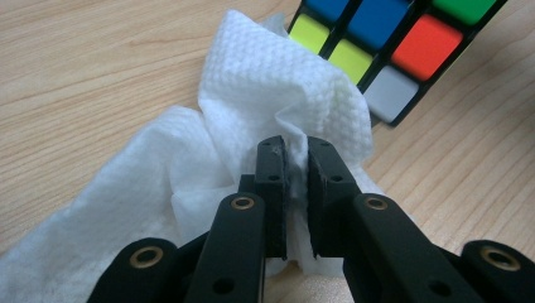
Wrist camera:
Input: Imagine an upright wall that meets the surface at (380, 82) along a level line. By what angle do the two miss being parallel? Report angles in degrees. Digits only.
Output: 27
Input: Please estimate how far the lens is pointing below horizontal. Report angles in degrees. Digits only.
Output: 60
